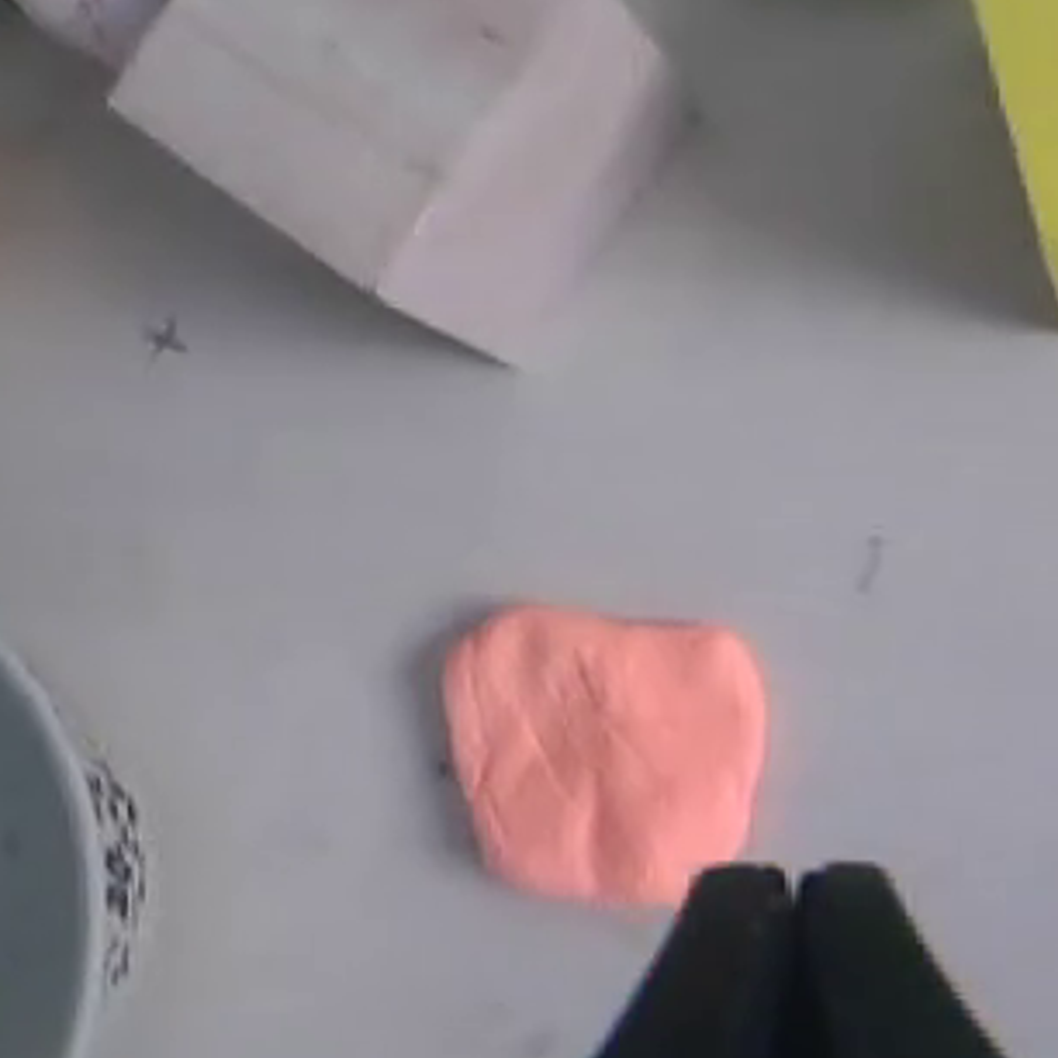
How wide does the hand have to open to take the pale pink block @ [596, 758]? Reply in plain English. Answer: The pale pink block @ [596, 758] is approximately 5.6 cm in width.
